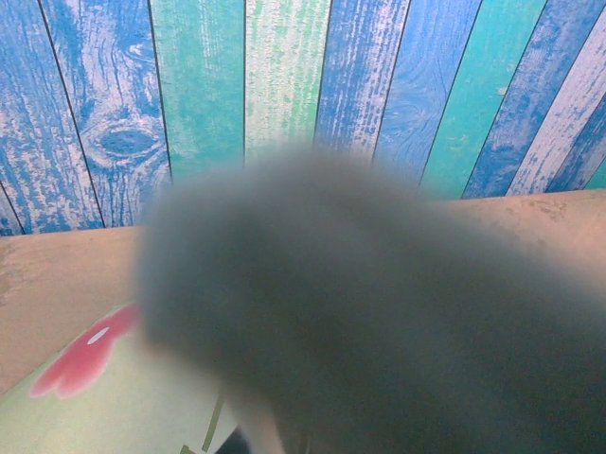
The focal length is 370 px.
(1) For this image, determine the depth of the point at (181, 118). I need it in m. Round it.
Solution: 0.44 metres
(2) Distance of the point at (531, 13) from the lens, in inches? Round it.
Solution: 18 inches
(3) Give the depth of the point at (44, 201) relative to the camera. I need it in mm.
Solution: 458 millimetres
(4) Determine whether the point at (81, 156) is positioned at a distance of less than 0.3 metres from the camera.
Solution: No
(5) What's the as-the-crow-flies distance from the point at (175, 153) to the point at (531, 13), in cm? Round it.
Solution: 49 centimetres
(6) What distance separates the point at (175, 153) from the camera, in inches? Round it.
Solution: 18 inches
